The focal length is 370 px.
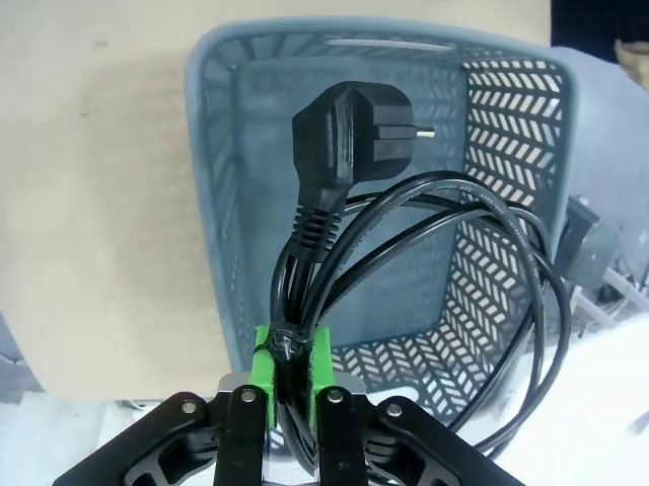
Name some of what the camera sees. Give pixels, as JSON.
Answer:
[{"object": "held cable", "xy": [408, 239]}]

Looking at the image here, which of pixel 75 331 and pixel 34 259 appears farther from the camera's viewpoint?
pixel 75 331

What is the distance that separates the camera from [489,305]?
30.4 cm

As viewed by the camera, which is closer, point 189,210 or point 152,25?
point 152,25

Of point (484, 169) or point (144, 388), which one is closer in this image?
point (484, 169)

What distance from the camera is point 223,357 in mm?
367

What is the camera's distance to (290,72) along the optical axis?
0.837 feet

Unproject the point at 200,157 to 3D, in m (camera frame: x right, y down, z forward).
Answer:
(-0.056, -0.042, 0.156)

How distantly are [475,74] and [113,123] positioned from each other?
0.298 metres

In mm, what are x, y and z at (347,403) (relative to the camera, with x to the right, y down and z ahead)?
(6, 43, 99)

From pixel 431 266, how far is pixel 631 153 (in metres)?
1.904

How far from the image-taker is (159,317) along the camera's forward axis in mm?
330

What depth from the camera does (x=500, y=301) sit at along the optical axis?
286 mm

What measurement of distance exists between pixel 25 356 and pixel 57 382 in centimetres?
5.0

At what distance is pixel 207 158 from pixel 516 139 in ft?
0.710

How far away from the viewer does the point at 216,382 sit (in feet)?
1.245

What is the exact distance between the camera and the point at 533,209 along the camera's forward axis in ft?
0.772

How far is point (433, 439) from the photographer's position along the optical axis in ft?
0.275
